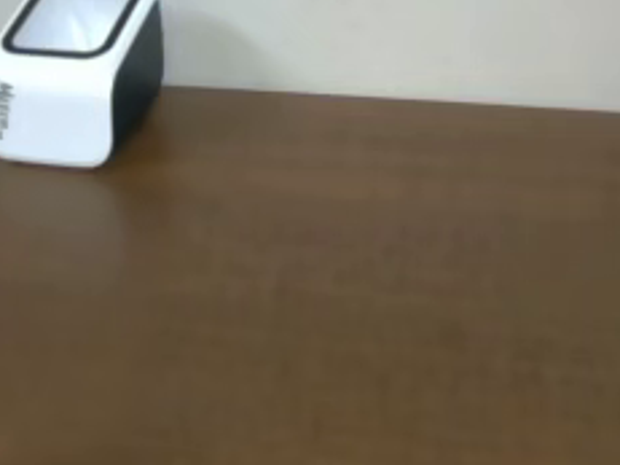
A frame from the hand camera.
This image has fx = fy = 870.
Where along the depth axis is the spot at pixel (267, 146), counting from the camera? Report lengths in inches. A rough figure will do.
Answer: About 22 in
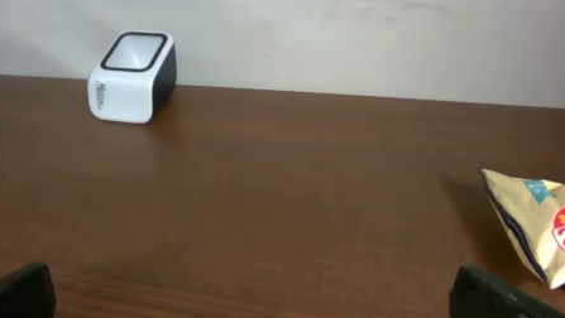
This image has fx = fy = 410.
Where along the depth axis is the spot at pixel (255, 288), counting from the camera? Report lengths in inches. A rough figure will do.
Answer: About 12 in
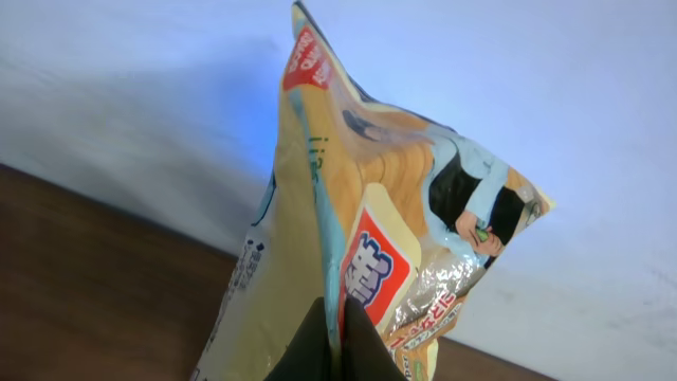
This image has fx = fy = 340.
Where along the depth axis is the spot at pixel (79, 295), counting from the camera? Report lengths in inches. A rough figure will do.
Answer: About 11 in
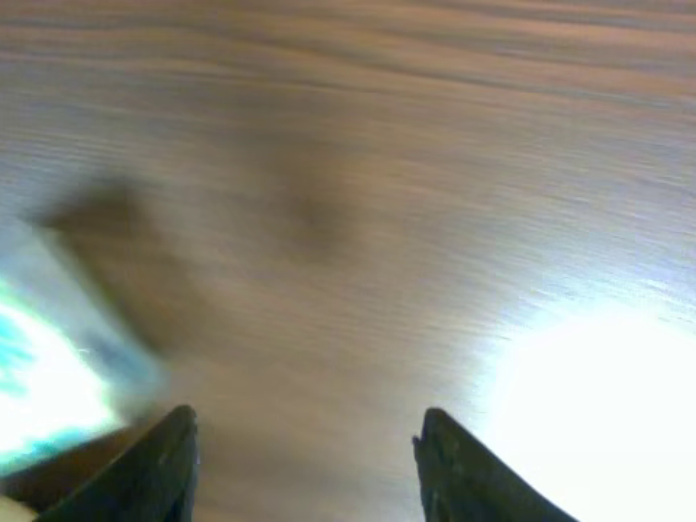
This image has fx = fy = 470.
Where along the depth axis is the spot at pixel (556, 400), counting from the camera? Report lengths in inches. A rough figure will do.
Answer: About 5 in
